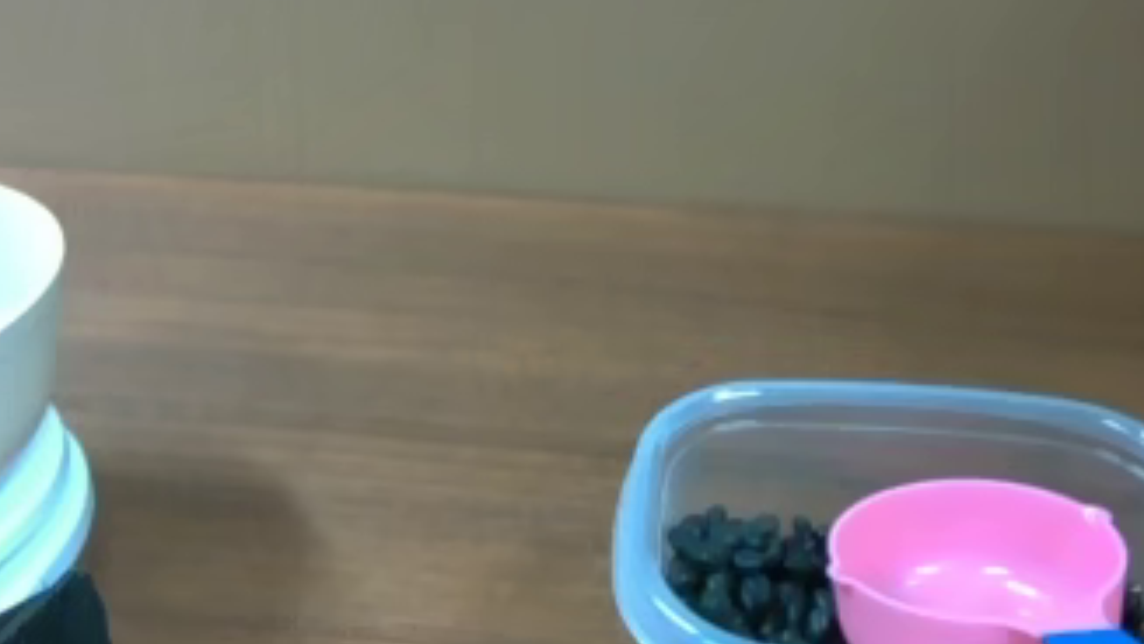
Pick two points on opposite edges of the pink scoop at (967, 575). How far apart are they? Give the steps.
Real span ≈ 7.4 cm
Opposite edges: (830, 575), (1124, 575)
Span in pixels = 1124 - 830 = 294 px
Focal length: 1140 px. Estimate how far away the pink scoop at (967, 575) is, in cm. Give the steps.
Distance = focal length × real span / span in pixels = 1140 × 7.4 / 294 = 28.7 cm
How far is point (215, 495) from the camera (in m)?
0.395
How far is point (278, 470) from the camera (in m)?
0.409
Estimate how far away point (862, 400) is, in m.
0.338
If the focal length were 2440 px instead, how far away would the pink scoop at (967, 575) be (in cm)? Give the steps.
Distance = focal length × real span / span in pixels = 2440 × 7.4 / 294 = 61.4 cm
